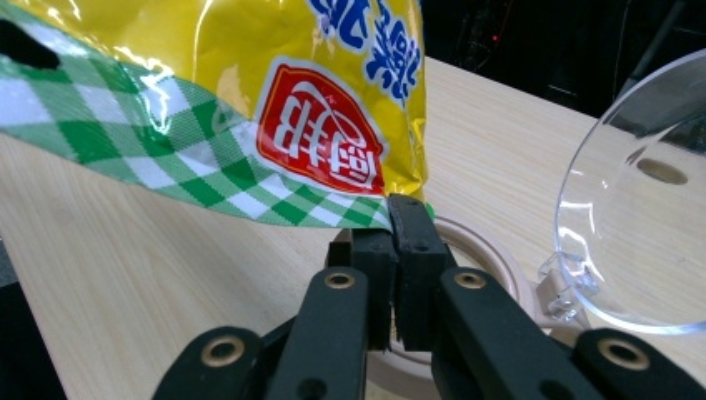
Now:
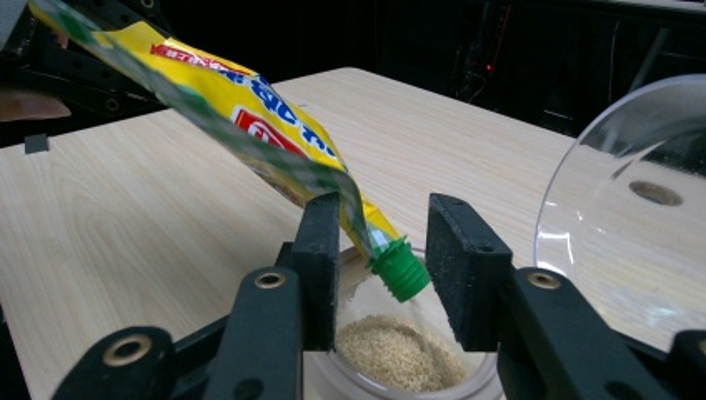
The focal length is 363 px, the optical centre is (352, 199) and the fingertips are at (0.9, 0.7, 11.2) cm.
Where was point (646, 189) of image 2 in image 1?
[654, 167]
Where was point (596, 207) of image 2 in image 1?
[614, 185]
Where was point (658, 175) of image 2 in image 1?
[670, 155]
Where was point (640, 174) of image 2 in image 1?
[655, 154]
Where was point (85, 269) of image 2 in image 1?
[93, 229]
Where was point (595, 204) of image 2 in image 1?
[613, 181]
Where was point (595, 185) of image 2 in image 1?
[613, 166]
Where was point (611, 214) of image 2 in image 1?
[626, 192]
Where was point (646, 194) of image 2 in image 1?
[653, 172]
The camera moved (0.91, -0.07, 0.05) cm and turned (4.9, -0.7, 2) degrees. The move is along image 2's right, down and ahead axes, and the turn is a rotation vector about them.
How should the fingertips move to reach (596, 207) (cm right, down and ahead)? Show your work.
In image 1: (614, 185)
Lens distortion: small
With the camera's turn undone = (614, 185) rotated by (-4.9, 0.7, -2) degrees = (621, 207)
Disparity in x = 621 - 596 = 25 px
Pixels from centre = 621 - 352 = 269 px
Depth = (focal length * move right - pixels from centre * move ahead) / disparity = (363 * 0.91 - 269 * 0.05) / 25 = (330.33 - 13.45) / 25 = 316.88 / 25 = 12.7 cm
Right of the camera = (x - centre x) * depth / focal length = (596 - 352) * 12.7 / 363 = 8.5 cm
Down from the camera = (y - centre y) * depth / focal length = (207 - 199) * 12.7 / 363 = 0.3 cm
Offset = (right, down, depth) - fingertips = (8.5, 0.3, 12.7) - (0.9, 0.7, 11.2) = (7.6, -0.4, 1.5) cm
Between the fingers? no
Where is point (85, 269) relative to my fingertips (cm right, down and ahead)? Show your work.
In image 1: (93, 229)
Lens distortion: small
With the camera's turn undone = (93, 229) rotated by (-4.9, 0.7, -2) degrees = (98, 269)
Disparity in x = 98 - 85 = 13 px
Pixels from centre = 98 - 352 = -254 px
Depth = (focal length * move right - pixels from centre * move ahead) / disparity = (363 * 0.91 - (-254) * 0.05) / 13 = (330.33 - (-12.7)) / 13 = 343.03 / 13 = 26.4 cm
Right of the camera: about -19.6 cm
Down from the camera: about 5.1 cm
Offset = (right, down, depth) - fingertips = (-19.6, 5.1, 26.4) - (0.9, 0.7, 11.2) = (-20.5, 4.4, 15.2) cm
Between the fingers? no
